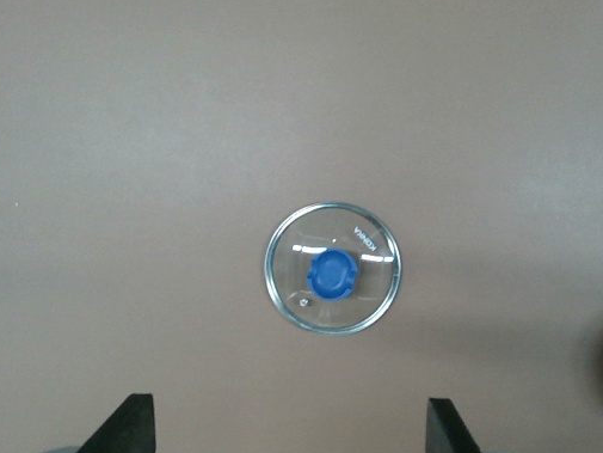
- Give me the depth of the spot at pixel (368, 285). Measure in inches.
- Maybe 23 inches.
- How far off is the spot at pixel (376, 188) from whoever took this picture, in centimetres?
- It's roughly 58 centimetres from the lens.
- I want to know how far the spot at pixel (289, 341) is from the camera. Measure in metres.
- That's 0.60 metres.
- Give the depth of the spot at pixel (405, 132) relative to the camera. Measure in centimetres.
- 58 centimetres, roughly.
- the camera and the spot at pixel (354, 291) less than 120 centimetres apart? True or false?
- true
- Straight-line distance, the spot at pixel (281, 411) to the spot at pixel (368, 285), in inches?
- They're about 8 inches apart.
